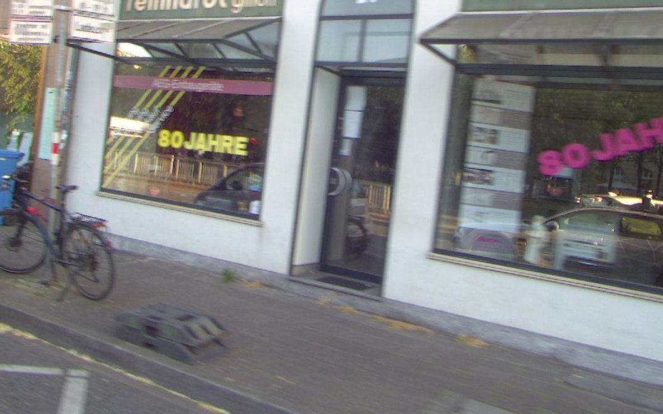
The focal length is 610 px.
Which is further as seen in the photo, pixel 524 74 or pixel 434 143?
pixel 434 143

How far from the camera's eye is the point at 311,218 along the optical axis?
7000 mm

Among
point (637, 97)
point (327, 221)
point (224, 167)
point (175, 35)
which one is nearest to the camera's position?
point (175, 35)

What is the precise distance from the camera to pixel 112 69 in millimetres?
8140

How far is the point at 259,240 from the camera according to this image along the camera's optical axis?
698cm

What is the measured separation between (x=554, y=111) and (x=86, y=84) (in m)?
7.21

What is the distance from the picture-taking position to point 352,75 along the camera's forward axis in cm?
708

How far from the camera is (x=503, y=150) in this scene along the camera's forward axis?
6.07 metres

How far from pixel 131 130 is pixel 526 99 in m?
5.16

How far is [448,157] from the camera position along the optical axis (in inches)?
234

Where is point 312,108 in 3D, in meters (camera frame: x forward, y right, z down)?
(6.69, -0.21, -1.04)

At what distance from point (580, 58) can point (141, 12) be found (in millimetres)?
5360

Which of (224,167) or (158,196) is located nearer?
(158,196)

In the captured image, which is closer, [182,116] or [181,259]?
[181,259]

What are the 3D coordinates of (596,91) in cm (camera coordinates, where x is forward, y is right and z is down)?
(784, 332, -142)

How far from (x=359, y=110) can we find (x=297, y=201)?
1.31 m

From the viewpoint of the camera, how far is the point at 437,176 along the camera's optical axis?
19.7ft

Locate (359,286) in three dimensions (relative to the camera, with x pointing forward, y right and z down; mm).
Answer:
(6753, 300, 826)

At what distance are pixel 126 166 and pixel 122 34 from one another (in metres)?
2.04

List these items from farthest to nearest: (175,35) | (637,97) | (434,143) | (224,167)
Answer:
(224,167) → (637,97) → (175,35) → (434,143)

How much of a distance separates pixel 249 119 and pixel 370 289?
18.8 feet

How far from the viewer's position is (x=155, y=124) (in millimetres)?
8616

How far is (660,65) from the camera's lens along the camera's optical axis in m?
5.59
